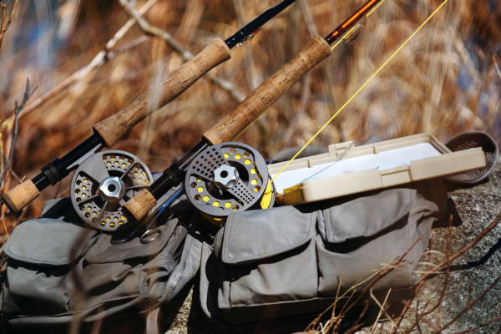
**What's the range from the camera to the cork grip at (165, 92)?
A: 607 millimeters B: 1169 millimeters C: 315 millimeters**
A

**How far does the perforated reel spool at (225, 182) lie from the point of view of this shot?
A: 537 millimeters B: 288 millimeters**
A

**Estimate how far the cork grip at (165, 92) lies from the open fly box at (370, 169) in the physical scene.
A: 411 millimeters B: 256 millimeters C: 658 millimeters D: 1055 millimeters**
B

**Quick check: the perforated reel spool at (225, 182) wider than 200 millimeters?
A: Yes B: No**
B

